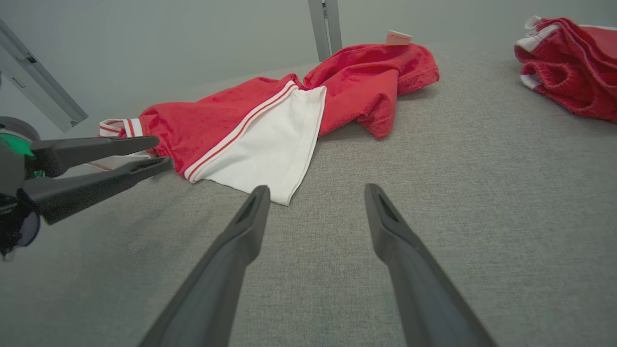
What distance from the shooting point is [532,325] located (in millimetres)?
133

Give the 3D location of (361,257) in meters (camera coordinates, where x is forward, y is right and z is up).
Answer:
(0.175, 0.039, -0.062)

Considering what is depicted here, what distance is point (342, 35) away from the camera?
2.230 feet

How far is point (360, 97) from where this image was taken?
0.751ft

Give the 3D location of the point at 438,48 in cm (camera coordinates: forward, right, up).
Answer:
(37.6, 20.9, 20.0)

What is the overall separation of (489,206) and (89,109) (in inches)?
50.22

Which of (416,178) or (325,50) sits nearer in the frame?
(416,178)

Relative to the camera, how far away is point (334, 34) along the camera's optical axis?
2.229ft

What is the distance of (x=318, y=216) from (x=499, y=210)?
136 mm

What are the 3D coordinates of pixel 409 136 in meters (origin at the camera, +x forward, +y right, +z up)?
(0.236, 0.101, 0.036)

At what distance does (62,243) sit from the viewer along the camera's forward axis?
0.823ft

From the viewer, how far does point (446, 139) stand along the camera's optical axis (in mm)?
225

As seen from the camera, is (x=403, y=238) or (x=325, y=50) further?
(x=325, y=50)

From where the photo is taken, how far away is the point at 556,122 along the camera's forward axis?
21.3 centimetres

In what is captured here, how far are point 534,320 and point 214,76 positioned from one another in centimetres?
89.0

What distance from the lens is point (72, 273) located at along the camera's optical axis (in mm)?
225

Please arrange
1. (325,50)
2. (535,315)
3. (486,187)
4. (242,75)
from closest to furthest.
(535,315)
(486,187)
(325,50)
(242,75)

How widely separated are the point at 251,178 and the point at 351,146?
0.349ft

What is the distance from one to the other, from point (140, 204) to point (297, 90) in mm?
216

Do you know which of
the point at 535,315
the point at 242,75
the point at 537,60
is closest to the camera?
the point at 535,315

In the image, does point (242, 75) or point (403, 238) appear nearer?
point (403, 238)

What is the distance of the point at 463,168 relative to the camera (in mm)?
200

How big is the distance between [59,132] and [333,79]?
1074 mm
